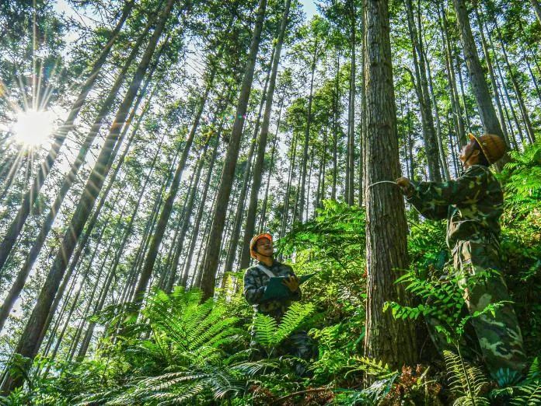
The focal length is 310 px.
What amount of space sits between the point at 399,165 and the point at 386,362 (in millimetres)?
1632

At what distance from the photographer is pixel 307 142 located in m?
20.1

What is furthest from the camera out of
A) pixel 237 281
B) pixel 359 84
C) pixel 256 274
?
pixel 359 84

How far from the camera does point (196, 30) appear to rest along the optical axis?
34.0 ft

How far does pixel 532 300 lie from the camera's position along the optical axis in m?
2.46

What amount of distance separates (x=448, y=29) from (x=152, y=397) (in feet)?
63.0

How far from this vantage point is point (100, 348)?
3.66 m

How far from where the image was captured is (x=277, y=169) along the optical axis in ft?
95.9

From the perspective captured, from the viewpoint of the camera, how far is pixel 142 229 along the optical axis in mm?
31171

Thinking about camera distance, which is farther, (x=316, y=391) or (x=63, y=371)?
(x=63, y=371)

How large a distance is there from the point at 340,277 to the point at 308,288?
2.92 ft

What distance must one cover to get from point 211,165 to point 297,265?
552 inches

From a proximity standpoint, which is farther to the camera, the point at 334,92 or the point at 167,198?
the point at 334,92

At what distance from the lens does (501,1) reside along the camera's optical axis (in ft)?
54.5

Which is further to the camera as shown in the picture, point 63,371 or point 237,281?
point 237,281

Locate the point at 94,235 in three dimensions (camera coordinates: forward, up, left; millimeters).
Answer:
(26275, -2669, 14498)

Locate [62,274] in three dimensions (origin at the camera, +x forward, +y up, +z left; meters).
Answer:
(6.65, -1.48, 4.32)

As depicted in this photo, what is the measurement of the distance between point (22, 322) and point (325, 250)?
30.6 m

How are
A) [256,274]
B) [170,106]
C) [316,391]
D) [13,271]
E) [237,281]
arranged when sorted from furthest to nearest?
[13,271], [170,106], [237,281], [256,274], [316,391]

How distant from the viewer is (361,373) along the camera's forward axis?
222 cm

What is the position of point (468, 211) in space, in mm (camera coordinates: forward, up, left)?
(2432, -73, -1608)

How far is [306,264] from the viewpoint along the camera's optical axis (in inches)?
204

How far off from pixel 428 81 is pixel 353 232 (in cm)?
1477
